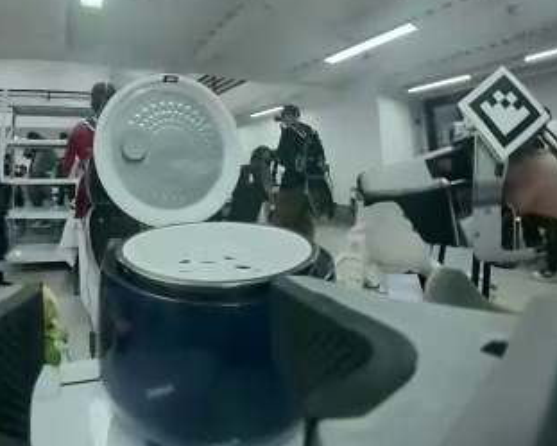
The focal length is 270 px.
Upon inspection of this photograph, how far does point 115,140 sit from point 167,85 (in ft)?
0.452

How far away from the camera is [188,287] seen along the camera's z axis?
21.6cm

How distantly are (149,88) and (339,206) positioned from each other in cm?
538.4

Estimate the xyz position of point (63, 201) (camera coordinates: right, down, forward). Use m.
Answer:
(-2.518, -0.138, 2.552)

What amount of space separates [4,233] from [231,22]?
3361 millimetres

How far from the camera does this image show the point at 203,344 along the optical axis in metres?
0.219

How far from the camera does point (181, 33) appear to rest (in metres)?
2.717

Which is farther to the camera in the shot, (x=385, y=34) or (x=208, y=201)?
(x=385, y=34)

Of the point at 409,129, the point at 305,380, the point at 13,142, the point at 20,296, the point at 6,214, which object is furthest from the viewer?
the point at 409,129

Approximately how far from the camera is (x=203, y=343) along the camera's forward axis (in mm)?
219

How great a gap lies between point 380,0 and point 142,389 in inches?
147.85

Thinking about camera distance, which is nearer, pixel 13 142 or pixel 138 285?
pixel 138 285

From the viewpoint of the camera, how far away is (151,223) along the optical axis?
394mm

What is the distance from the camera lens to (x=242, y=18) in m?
2.606

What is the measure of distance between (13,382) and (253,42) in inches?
162.44

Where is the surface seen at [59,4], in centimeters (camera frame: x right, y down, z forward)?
(-190.4, -205.7, 140.0)

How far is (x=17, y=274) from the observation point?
187.5 centimetres

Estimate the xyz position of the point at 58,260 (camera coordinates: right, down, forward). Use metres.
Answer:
(-2.152, 0.524, 2.181)

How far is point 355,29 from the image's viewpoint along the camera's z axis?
3.263 m

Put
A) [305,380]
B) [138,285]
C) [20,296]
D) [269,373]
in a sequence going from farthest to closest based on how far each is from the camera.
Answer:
[269,373]
[138,285]
[305,380]
[20,296]

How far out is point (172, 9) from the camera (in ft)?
7.109

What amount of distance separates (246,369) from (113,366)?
0.426 ft

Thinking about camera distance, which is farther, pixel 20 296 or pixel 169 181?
pixel 169 181
